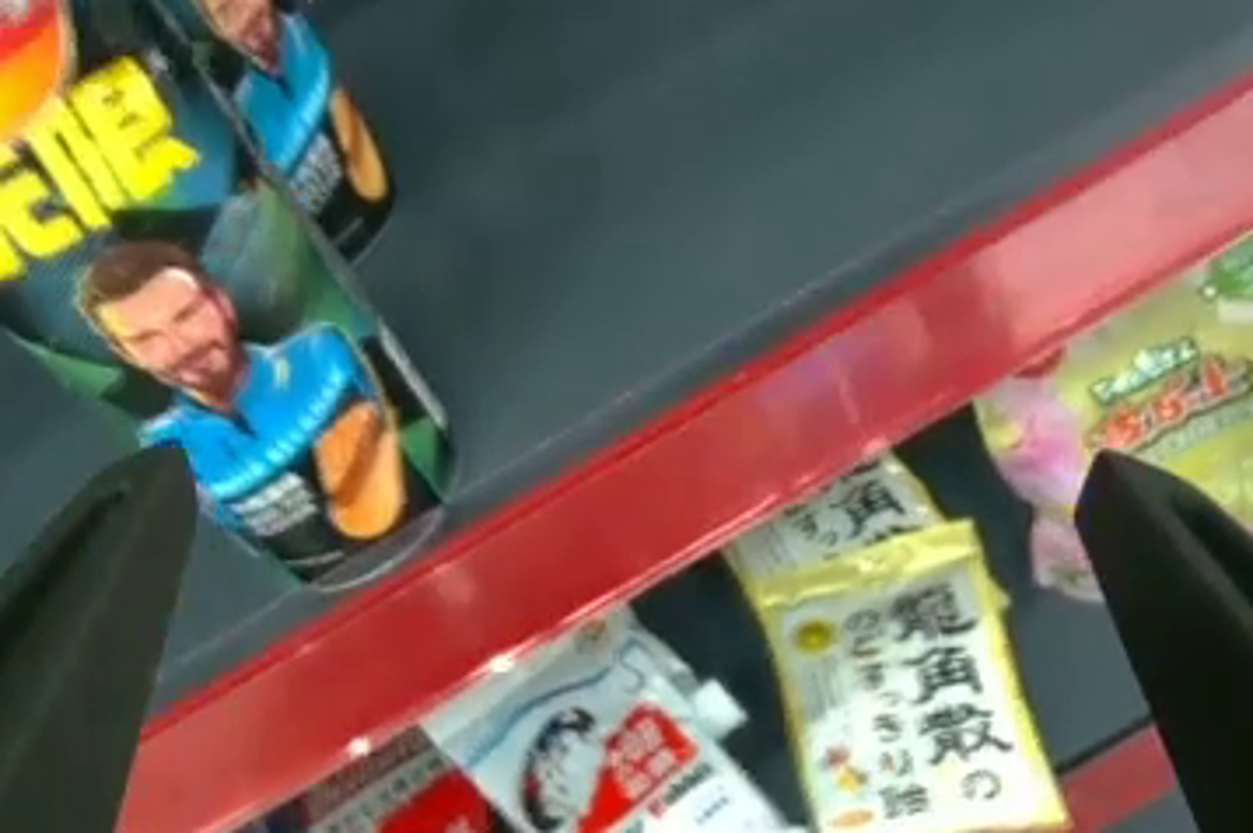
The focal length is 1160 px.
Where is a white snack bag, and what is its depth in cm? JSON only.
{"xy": [586, 750], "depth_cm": 67.2}
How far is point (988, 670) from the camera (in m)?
0.635
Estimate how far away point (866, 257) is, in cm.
28.9
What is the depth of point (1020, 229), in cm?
28.8
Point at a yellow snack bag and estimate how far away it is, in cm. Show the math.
Position in the image: (922, 761)
Edge pixels: (790, 724), (1011, 673)
Size in the image = √((1011 - 790)² + (724 - 673)²) = 227 px
Physical size ≈ 12.3 cm
Depth = focal length × physical size / size in the image = 1160 × 12.3 / 227 = 62.9 cm
